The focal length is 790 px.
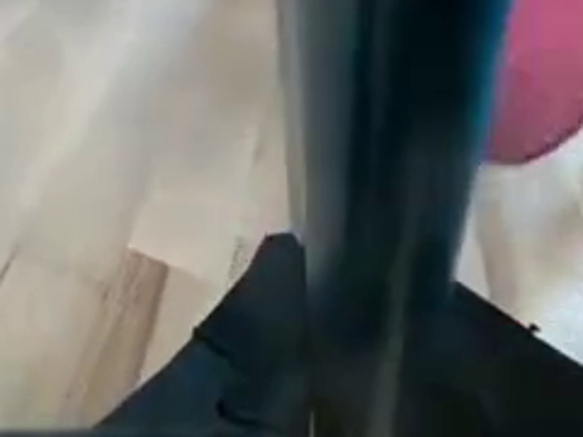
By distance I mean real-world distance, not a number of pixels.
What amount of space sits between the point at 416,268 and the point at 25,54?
0.330m

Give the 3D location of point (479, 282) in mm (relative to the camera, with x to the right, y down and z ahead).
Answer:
(96, 32, 409)

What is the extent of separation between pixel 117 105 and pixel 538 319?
0.778 ft

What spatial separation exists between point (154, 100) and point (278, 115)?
0.074 metres

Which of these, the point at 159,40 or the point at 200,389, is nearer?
the point at 200,389

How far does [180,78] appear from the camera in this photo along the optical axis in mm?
411

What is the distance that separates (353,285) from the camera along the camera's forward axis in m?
0.081

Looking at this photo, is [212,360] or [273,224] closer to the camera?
[212,360]

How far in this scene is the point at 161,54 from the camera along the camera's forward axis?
1.374 ft

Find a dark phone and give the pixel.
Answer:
[402, 40]

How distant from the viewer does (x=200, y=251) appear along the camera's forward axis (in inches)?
13.07

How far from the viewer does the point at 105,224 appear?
12.46 inches

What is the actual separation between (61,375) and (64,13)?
0.708 ft

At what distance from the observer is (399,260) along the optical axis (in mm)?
78

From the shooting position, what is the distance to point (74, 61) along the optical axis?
0.379 meters

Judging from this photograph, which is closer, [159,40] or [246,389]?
[246,389]

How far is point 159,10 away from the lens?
44.7 centimetres

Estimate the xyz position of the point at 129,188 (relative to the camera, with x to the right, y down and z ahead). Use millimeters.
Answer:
(-70, -14, 337)
